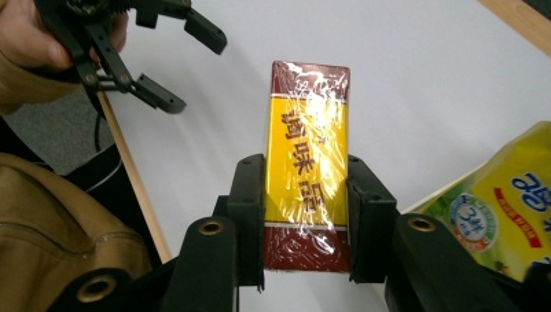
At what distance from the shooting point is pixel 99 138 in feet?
3.757

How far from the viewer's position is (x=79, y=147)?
1.136 m

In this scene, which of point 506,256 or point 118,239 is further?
point 118,239

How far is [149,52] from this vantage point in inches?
16.11

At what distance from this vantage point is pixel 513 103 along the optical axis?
35.3 centimetres

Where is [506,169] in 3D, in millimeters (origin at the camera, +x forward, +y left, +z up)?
(185, -142, -9)

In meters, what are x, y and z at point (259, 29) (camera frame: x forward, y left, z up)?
(0.416, 0.023, 0.176)

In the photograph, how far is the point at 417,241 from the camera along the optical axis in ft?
0.211

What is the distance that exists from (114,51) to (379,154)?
27.4 centimetres

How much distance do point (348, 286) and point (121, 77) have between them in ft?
0.877

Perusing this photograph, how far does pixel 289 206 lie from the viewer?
88 mm

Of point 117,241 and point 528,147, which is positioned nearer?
point 528,147

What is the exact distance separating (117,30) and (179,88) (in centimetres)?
12.1

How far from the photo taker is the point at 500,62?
377 mm

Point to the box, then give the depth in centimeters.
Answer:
[308,162], 9.2 centimeters

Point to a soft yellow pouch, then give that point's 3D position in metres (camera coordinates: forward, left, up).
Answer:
[510, 212], at (0.188, -0.148, -0.036)

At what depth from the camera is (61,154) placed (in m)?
1.127

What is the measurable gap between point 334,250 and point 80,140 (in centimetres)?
131.8

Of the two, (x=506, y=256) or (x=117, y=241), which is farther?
(x=117, y=241)
